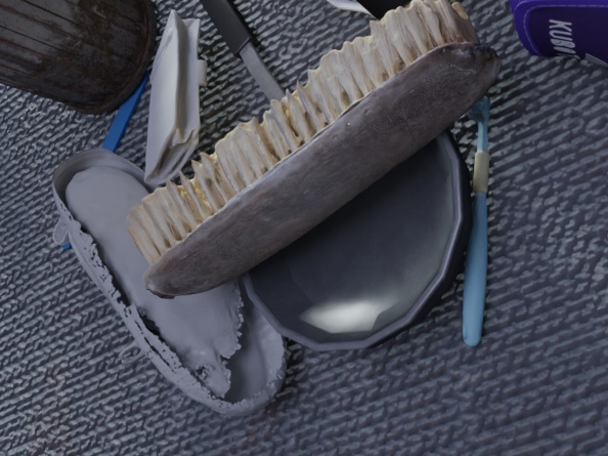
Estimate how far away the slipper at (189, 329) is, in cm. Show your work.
Opposite edges: (62, 162), (265, 405)
True size parallel to the image plane ≈ 23.1 cm
Apparent size = √((265 − 62)² + (405 − 162)²) = 317 px
Focal length ≈ 940 px
Depth = focal length × true size ÷ apparent size = 940 × 23.1 ÷ 317 = 68.5 cm
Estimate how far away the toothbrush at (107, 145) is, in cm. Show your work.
Opposite edges: (145, 74), (62, 248)
True size parallel to the image plane ≈ 16.2 cm
Apparent size = √((145 − 62)² + (248 − 74)²) = 193 px
Depth = focal length × true size ÷ apparent size = 940 × 16.2 ÷ 193 = 78.9 cm
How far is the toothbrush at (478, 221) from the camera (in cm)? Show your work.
Opposite edges: (484, 98), (472, 346)
True size parallel to the image plane ≈ 15.5 cm
Apparent size = √((484 − 472)² + (346 − 98)²) = 248 px
Depth = focal length × true size ÷ apparent size = 940 × 15.5 ÷ 248 = 58.8 cm
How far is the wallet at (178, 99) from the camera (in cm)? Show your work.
Opposite edges: (175, 11), (165, 183)
True size parallel to the image plane ≈ 13.1 cm
Apparent size = √((175 − 165)² + (183 − 11)²) = 172 px
Depth = focal length × true size ÷ apparent size = 940 × 13.1 ÷ 172 = 71.6 cm
